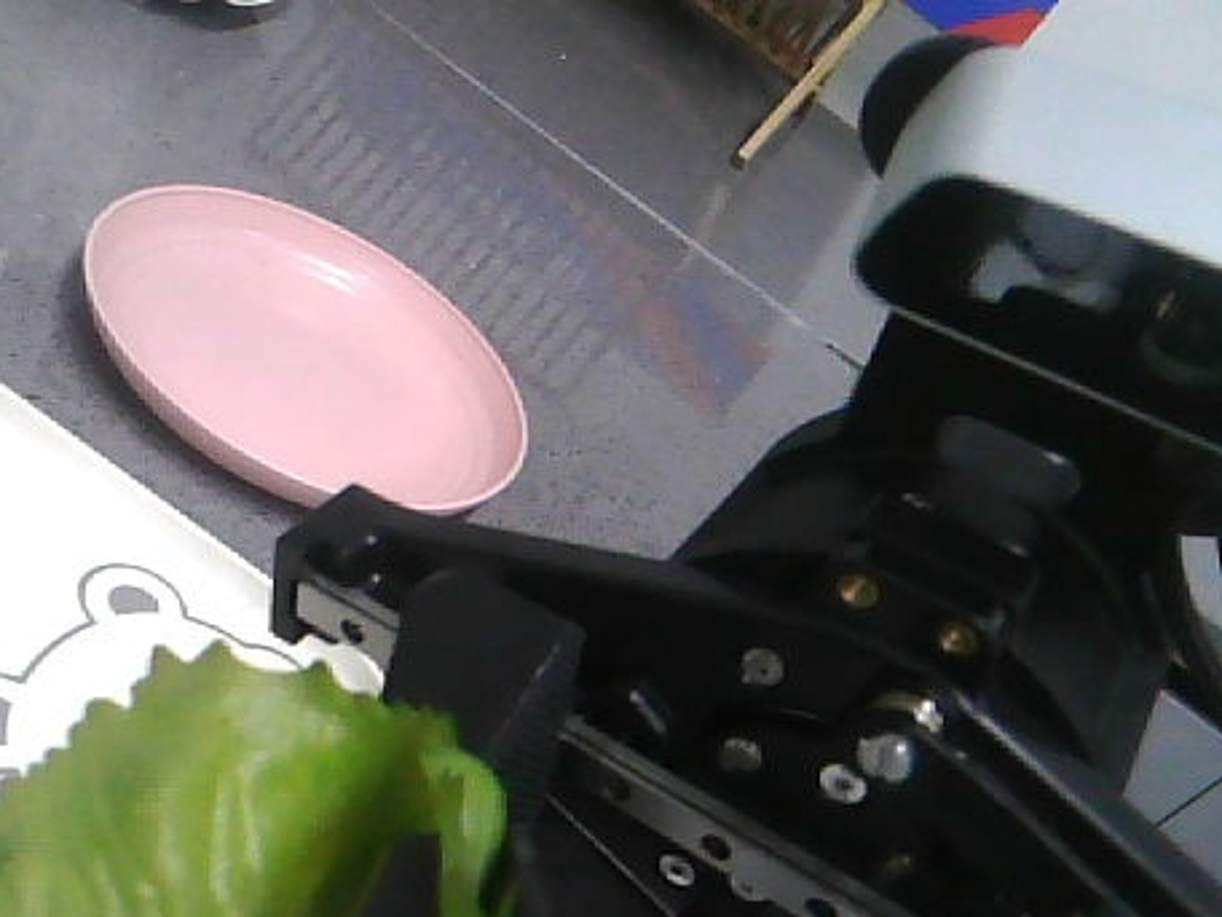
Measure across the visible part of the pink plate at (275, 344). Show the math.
Physical size ≈ 19.2 cm
Endpoints: (87, 250), (519, 466)
Size in the image = sqrt((519 - 87)^2 + (466 - 250)^2) = 483 px
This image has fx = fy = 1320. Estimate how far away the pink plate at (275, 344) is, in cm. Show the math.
Depth = focal length * physical size / size in the image = 1320 * 19.2 / 483 = 52.5 cm
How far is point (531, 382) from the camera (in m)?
0.68
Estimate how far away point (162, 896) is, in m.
0.12
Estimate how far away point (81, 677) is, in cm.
40.0
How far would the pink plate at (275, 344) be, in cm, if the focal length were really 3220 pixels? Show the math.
Depth = focal length * physical size / size in the image = 3220 * 19.2 / 483 = 128.0 cm
